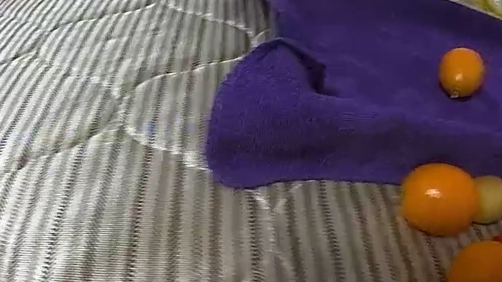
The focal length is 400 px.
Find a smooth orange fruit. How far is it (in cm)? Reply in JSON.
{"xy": [438, 195], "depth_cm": 15.7}
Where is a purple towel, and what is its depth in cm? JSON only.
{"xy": [278, 104], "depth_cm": 15.5}
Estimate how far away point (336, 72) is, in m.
0.237
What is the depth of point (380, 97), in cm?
22.8
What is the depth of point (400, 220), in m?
0.176
